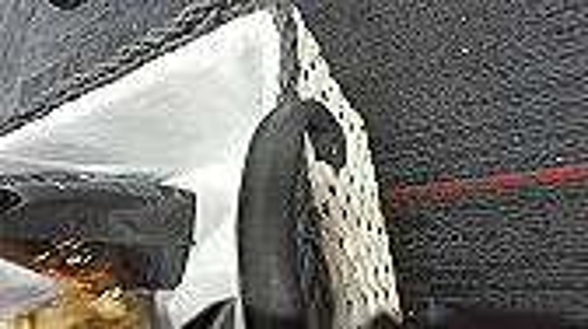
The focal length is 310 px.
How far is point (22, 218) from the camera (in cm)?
17.9
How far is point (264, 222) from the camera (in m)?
0.09
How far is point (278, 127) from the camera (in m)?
0.09
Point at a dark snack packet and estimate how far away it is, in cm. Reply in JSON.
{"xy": [96, 229], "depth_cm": 21.7}
